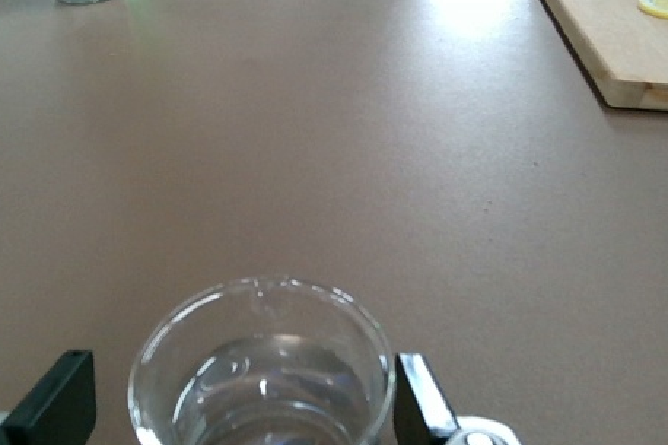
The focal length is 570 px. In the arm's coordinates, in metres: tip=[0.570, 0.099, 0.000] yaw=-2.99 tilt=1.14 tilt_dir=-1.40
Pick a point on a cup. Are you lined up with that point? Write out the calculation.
Cup: pixel (261, 385)
Spot straight below the gripper: (249, 368)
Gap right in the picture ≈ 0.004 m
Gap up in the picture ≈ -0.012 m
Picture right, in the arm's axes = (cos(yaw), sin(yaw)) = (cos(-2.99), sin(-2.99)) = (-0.989, -0.151)
Picture up, in the arm's axes = (-sin(yaw), cos(yaw)) = (0.151, -0.989)
Move = gap right × picture right + gap up × picture up = 0.004 × (-0.989, -0.151) + (-0.012) × (0.151, -0.989) = (-0.006, 0.011) m
New position = tip + move = (0.570, 0.099) + (-0.006, 0.011) = (0.564, 0.110) m
Distance to move = √((-0.006)² + 0.011²) = 0.013 m
Lined up (within 0.02 m)? 0.013 < 0.02, so yes
